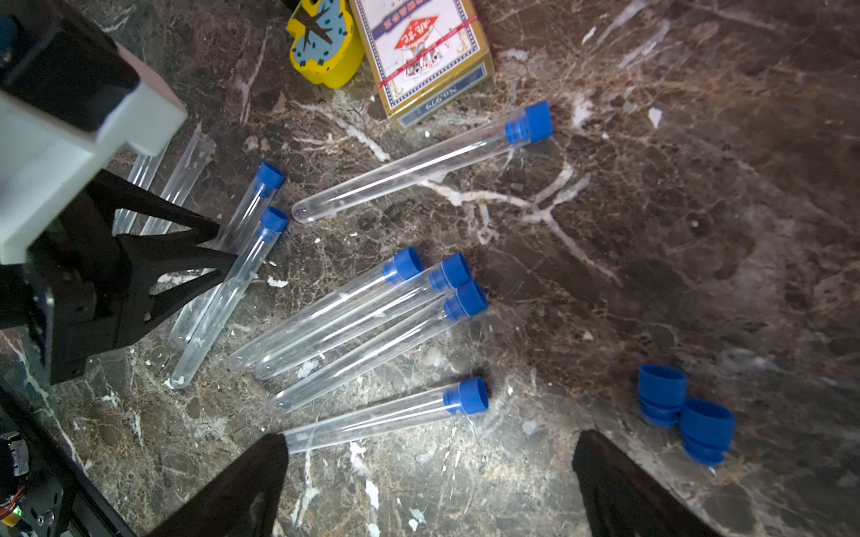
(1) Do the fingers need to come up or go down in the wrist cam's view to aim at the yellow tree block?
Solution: Up.
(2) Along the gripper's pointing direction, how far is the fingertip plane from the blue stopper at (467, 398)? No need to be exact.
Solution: 4 centimetres.
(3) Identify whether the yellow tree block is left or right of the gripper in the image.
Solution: Left.
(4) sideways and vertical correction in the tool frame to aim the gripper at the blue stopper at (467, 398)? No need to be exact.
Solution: Right by 2 centimetres; down by 3 centimetres.
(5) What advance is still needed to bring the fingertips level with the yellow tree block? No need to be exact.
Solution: 16 centimetres.
